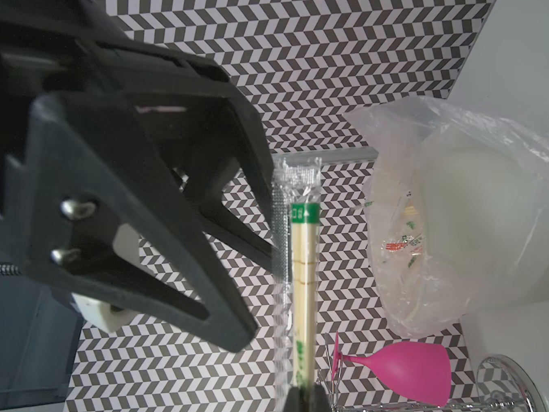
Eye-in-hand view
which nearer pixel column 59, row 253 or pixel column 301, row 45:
pixel column 59, row 253
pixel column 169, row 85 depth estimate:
0.10 m
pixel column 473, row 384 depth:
0.51 m
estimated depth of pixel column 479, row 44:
0.50 m
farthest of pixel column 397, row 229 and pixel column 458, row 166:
pixel column 397, row 229
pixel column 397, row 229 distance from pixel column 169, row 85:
0.34 m
